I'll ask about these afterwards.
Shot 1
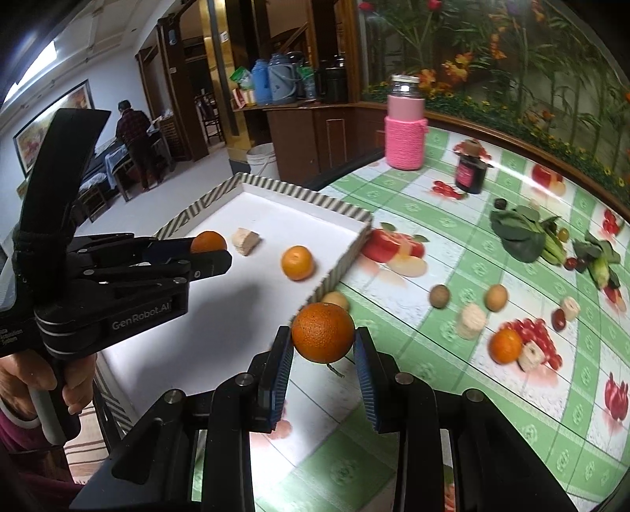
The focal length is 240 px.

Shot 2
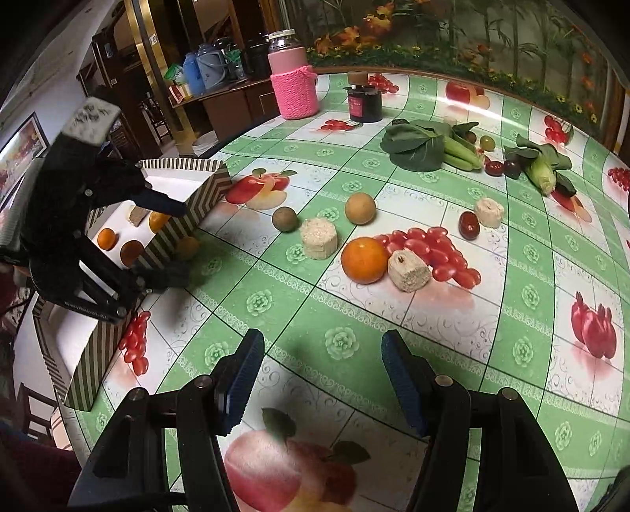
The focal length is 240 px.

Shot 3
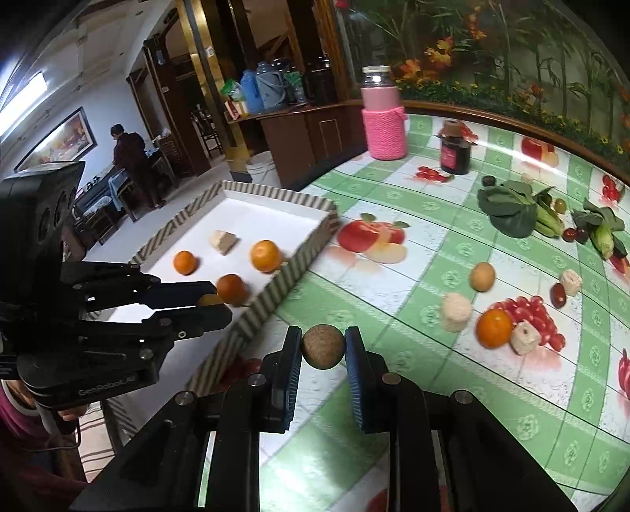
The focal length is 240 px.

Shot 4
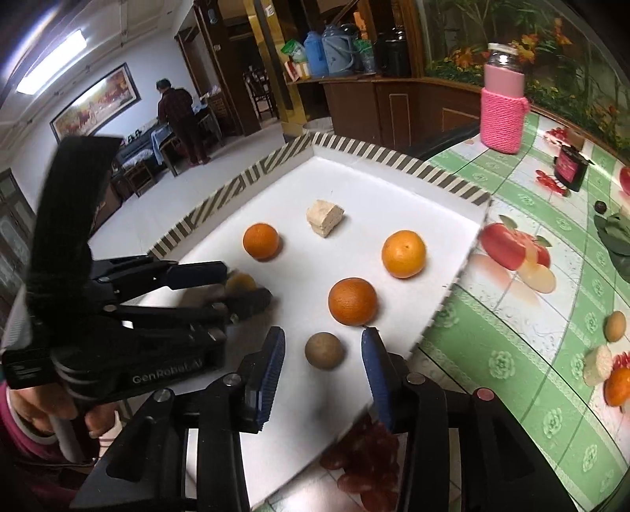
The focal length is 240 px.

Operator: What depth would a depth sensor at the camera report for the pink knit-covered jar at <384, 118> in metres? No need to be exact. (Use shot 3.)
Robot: approximately 0.35 m
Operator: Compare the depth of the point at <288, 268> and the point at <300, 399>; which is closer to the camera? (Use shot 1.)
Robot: the point at <300, 399>
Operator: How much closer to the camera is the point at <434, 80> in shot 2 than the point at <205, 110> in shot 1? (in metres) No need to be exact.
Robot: 2.93 m
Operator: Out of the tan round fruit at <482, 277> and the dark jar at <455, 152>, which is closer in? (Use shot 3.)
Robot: the tan round fruit
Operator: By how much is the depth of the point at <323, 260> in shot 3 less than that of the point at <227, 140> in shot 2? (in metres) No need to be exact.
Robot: 0.11 m
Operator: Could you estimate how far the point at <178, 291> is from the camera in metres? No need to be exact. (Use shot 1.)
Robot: approximately 0.10 m
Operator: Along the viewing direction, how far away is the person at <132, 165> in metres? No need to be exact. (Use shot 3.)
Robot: approximately 2.14 m
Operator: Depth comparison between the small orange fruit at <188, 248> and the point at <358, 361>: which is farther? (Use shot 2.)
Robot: the small orange fruit at <188, 248>
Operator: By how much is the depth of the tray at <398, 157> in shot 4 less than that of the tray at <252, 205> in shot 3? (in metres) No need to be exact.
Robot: 0.14 m
